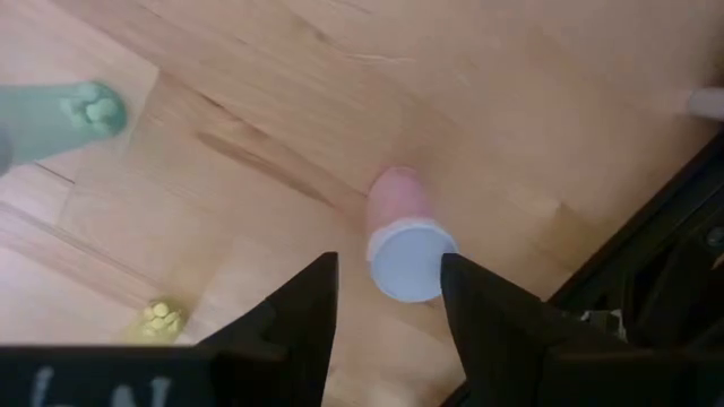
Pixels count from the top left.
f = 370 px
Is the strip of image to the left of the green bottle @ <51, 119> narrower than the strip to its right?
yes
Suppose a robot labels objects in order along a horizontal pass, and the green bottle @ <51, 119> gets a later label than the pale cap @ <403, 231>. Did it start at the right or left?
right
